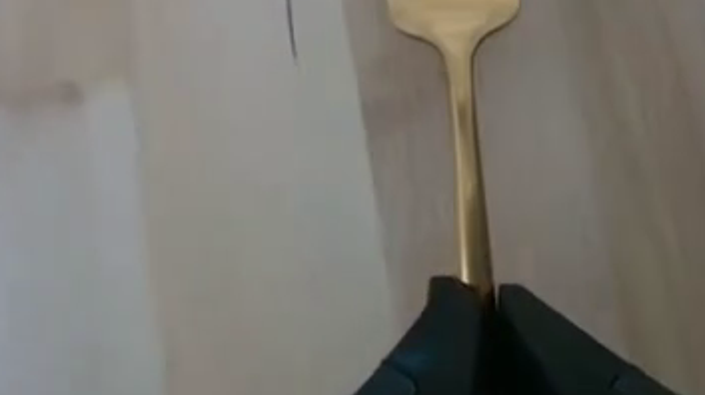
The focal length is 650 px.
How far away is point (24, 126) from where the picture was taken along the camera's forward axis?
0.454ft

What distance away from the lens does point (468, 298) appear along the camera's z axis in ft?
0.315

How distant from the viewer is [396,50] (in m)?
0.131

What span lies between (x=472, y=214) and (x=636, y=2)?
0.056 meters

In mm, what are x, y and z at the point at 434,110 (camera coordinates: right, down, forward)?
(17, -17, 129)

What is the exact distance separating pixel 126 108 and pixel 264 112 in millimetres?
28

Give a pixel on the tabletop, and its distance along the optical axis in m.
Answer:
(82, 232), 0.134 m

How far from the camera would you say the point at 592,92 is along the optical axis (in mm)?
125

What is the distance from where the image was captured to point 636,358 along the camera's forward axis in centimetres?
11.8

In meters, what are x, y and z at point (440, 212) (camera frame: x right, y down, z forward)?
(0.018, 0.003, 0.126)

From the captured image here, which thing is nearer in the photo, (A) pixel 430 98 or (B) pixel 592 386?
(B) pixel 592 386

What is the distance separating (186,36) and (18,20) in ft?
0.116

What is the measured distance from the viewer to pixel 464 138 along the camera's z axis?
0.397ft

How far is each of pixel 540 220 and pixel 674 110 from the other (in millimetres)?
35

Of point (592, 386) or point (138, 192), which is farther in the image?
point (138, 192)

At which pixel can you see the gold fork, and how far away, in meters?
[454,12], 0.124 meters

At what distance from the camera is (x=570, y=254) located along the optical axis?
12.2 centimetres

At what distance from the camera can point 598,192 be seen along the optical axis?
0.123 m
